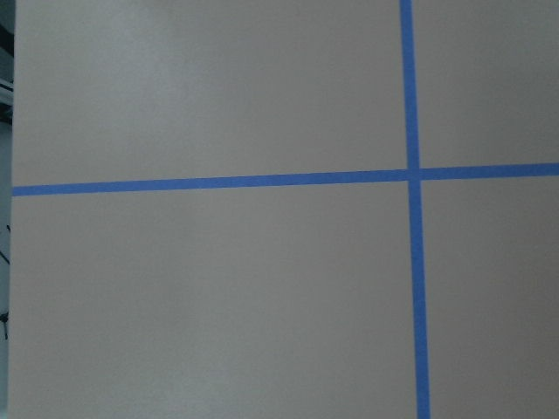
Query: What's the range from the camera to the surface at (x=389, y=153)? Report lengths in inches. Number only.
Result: 13.5
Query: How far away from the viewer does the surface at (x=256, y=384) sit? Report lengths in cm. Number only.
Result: 35.4
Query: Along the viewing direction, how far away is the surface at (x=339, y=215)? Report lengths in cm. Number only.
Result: 34.8
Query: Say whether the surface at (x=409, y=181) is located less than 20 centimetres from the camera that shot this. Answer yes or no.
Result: no
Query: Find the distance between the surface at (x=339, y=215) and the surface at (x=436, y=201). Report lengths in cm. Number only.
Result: 8.0
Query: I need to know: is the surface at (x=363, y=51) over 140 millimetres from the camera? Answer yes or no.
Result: yes
